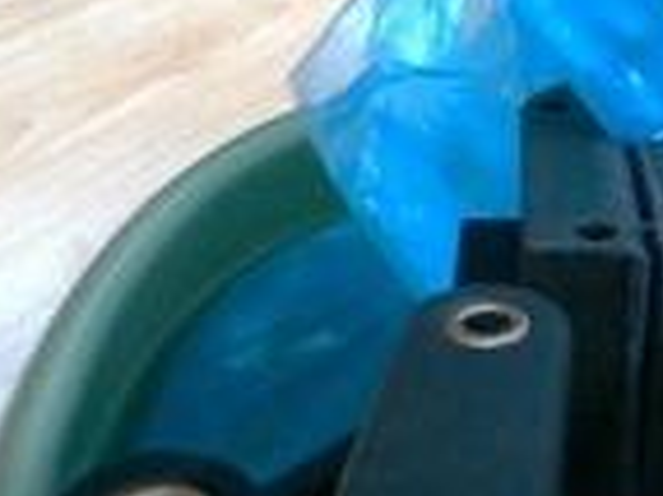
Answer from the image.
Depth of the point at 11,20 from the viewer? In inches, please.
19 inches.

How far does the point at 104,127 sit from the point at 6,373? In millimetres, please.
124 millimetres.

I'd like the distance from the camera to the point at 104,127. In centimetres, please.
45 centimetres.

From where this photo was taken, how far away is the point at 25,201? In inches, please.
17 inches.

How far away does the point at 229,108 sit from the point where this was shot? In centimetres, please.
48 centimetres.

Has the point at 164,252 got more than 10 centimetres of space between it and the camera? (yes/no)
Yes.

